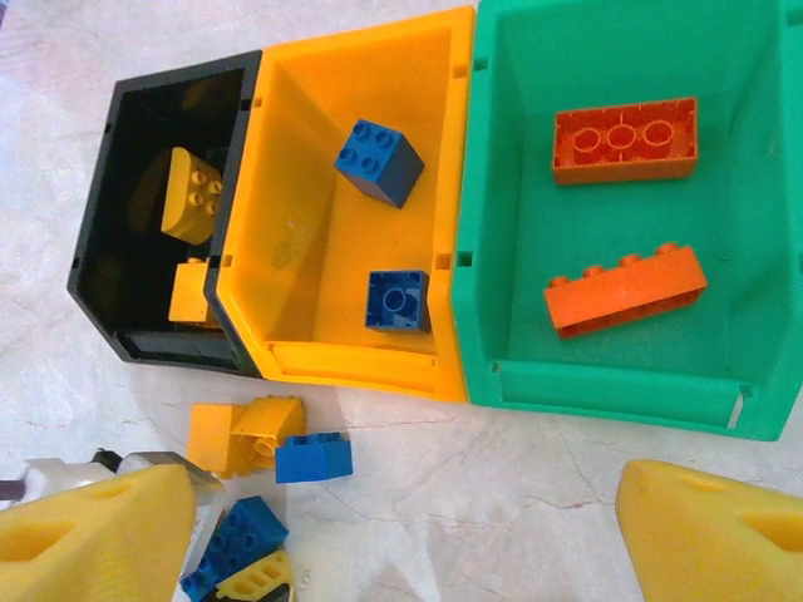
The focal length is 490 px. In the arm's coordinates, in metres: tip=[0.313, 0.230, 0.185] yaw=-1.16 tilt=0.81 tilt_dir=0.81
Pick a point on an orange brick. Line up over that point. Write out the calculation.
Orange brick: at (640, 289)
Where the gripper would land: (531, 457)
Error right in the image: about 0.057 m
Error up in the image: about 0.070 m
Image right, in the arm's axes = (cos(yaw), sin(yaw)) = (cos(-1.16), sin(-1.16)) = (0.399, -0.917)
Image up, in the arm's axes = (-sin(yaw), cos(yaw)) = (0.917, 0.399)
Move = error right * image right + error up * image up = 0.057 * (0.399, -0.917) + 0.070 * (0.917, 0.399) = (0.087, -0.024) m
Goal = tip + move = (0.313, 0.230) + (0.087, -0.024) = (0.400, 0.206) m
Length of the move = sqrt(0.087^2 + (-0.024)^2) = 0.090 m
Lined up to begin with (within 0.02 m)? 0.090 >= 0.02, so no
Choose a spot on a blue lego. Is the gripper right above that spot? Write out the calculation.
Blue lego: at (378, 159)
Where the gripper would land: (531, 457)
Error right in the image: about -0.064 m
Error up in the image: about 0.159 m
Image right, in the arm's axes = (cos(yaw), sin(yaw)) = (cos(-1.16), sin(-1.16)) = (0.399, -0.917)
Image up, in the arm's axes = (-sin(yaw), cos(yaw)) = (0.917, 0.399)
Move = error right * image right + error up * image up = -0.064 * (0.399, -0.917) + 0.159 * (0.917, 0.399) = (0.120, 0.122) m
Goal = tip + move = (0.313, 0.230) + (0.120, 0.122) = (0.433, 0.352) m
Length of the move = sqrt(0.120^2 + 0.122^2) = 0.171 m
Lined up (within 0.02 m)? 0.171 >= 0.02, so no
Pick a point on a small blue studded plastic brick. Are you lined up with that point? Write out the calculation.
Small blue studded plastic brick: at (397, 294)
Where the gripper would land: (531, 457)
Error right in the image: about -0.061 m
Error up in the image: about 0.085 m
Image right, in the arm's axes = (cos(yaw), sin(yaw)) = (cos(-1.16), sin(-1.16)) = (0.399, -0.917)
Image up, in the arm's axes = (-sin(yaw), cos(yaw)) = (0.917, 0.399)
Move = error right * image right + error up * image up = -0.061 * (0.399, -0.917) + 0.085 * (0.917, 0.399) = (0.054, 0.090) m
Goal = tip + move = (0.313, 0.230) + (0.054, 0.090) = (0.367, 0.320) m
Length of the move = sqrt(0.054^2 + 0.090^2) = 0.105 m
Lined up (within 0.02 m)? 0.105 >= 0.02, so no
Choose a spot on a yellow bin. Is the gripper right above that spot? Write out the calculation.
Yellow bin: at (308, 237)
Where the gripper would land: (531, 457)
Error right in the image: about -0.118 m
Error up in the image: about 0.128 m
Image right, in the arm's axes = (cos(yaw), sin(yaw)) = (cos(-1.16), sin(-1.16)) = (0.399, -0.917)
Image up, in the arm's axes = (-sin(yaw), cos(yaw)) = (0.917, 0.399)
Move = error right * image right + error up * image up = -0.118 * (0.399, -0.917) + 0.128 * (0.917, 0.399) = (0.070, 0.159) m
Goal = tip + move = (0.313, 0.230) + (0.070, 0.159) = (0.383, 0.389) m
Length of the move = sqrt(0.070^2 + 0.159^2) = 0.174 m
Lined up (within 0.02 m)? 0.174 >= 0.02, so no
